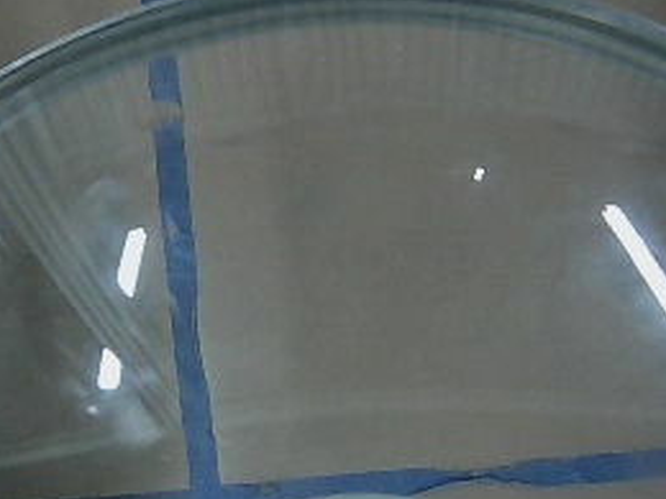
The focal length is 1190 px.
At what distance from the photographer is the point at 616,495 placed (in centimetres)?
39.8

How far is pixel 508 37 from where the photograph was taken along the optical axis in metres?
0.204

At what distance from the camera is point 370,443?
1.290 feet

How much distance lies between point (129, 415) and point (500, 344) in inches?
4.87

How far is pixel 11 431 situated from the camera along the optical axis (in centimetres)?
38.2

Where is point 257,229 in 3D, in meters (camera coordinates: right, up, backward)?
(-0.025, 0.007, -0.386)

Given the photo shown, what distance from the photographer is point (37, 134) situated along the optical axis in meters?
0.214

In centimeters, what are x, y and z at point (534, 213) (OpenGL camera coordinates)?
(6.1, 1.1, -37.1)

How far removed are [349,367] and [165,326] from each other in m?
0.062

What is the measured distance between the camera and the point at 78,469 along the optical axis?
0.388 m

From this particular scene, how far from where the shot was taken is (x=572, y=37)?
201 millimetres

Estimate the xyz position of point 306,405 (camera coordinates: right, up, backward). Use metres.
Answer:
(-0.009, -0.052, -0.394)

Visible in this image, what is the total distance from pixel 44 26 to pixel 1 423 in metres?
0.131

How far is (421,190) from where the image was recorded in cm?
37.7

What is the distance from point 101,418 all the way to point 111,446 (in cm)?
1.1

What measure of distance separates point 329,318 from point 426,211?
4.8 cm

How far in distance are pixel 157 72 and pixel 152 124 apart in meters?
0.153

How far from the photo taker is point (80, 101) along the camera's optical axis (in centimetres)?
21.2
